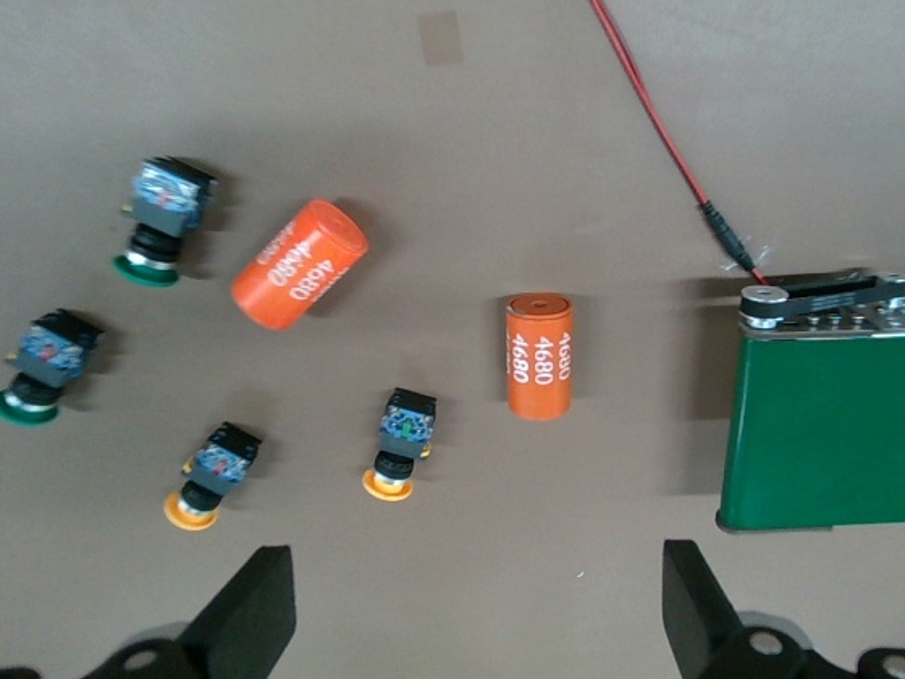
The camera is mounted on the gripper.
**Question:** Sideways, where's the orange cylinder seen at (320, 243) compared to the fingertips?
**Answer:** left by 4.5 in

**Question:** How far in front of the tool tip does the orange cylinder seen at (320, 243) sit along the gripper's axis, ignoring sideways offset?
**Answer:** 9.0 in

**Question:** How far up or down in the gripper frame must the TCP shift to be aligned with the orange cylinder seen at (320, 243)?
**Answer:** up by 3.5 in

